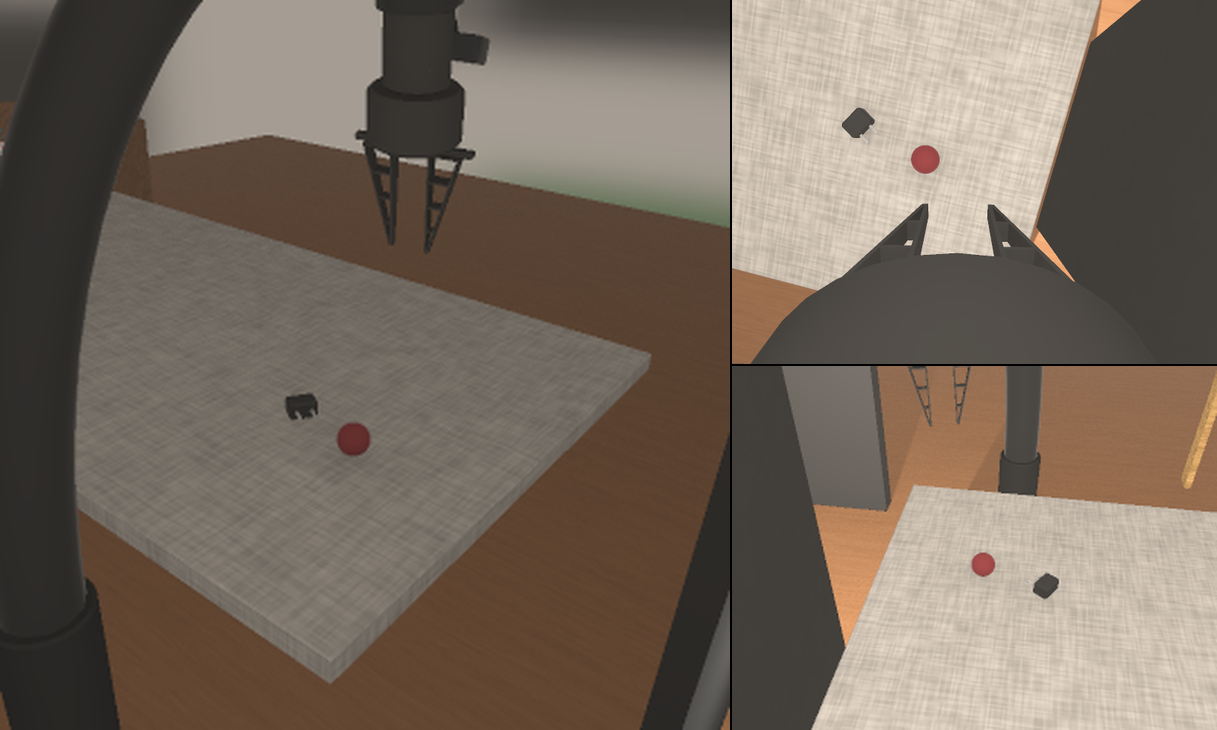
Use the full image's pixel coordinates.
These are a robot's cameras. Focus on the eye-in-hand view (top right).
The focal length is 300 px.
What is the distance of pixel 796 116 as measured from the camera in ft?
1.38

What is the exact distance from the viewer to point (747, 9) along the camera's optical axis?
401 mm

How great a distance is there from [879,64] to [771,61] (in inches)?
6.21

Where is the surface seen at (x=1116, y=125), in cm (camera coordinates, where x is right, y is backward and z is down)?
(37.0, -81.3, -14.9)

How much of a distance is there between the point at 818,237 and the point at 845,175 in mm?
108

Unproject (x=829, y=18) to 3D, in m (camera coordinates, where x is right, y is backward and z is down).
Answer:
(-0.202, -0.403, -0.227)

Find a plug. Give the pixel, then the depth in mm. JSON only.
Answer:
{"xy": [859, 124], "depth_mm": 401}

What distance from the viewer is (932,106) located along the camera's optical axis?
0.42 metres

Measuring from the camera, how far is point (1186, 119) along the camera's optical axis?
55.0 centimetres

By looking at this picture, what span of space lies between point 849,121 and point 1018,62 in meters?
0.24

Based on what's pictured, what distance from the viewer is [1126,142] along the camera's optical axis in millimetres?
739

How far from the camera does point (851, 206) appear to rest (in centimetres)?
44.0

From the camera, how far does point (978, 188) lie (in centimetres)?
43.7

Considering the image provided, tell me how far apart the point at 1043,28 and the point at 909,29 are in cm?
18.1

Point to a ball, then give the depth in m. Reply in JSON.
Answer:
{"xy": [925, 159], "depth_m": 0.391}

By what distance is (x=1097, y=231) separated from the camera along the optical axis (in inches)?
30.12
